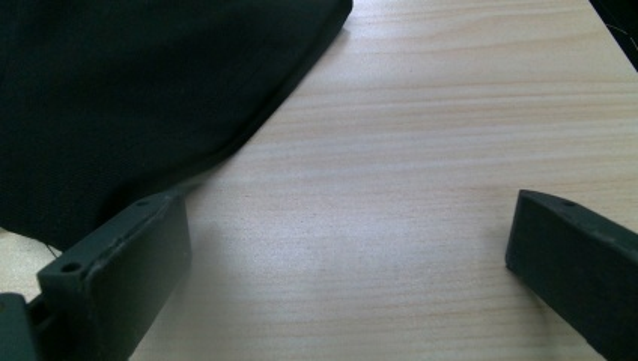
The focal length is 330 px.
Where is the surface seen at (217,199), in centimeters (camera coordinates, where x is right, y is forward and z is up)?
(-3.3, 10.6, -0.6)

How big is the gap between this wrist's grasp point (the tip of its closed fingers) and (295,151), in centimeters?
2.4

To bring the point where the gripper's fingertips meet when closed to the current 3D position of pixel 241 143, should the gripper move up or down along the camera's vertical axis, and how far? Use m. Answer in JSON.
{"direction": "up", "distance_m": 0.019}

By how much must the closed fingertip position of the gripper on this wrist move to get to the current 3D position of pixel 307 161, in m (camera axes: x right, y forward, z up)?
(-0.013, 0.001, 0.013)

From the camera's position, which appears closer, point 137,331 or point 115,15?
point 137,331

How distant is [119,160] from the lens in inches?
4.29

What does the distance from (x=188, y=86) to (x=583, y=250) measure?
12.7 cm

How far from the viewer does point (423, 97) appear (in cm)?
12.6

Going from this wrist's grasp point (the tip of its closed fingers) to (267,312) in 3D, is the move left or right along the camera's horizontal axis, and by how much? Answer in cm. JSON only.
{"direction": "left", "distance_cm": 2.3}

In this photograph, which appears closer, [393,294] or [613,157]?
[393,294]

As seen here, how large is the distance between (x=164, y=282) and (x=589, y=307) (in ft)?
0.29

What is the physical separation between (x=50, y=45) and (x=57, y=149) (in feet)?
0.17

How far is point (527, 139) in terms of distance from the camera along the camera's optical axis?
0.12 meters

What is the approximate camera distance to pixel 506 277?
96mm

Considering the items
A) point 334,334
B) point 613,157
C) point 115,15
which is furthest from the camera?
point 115,15

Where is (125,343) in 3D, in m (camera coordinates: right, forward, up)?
(-0.037, 0.062, -0.031)

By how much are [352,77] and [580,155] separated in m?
0.09

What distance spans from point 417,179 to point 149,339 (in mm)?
93

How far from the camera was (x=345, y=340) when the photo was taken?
88 millimetres

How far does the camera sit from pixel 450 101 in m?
0.12

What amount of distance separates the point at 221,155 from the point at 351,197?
0.153ft

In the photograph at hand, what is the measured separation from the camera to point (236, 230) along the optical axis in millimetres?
102

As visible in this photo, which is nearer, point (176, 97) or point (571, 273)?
point (571, 273)

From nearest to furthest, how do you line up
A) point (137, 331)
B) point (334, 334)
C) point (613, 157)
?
point (137, 331), point (334, 334), point (613, 157)

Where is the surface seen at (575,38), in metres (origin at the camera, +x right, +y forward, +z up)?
(0.111, 0.140, 0.061)

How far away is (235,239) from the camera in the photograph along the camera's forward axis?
100 millimetres

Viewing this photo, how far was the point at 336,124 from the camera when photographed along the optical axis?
120mm
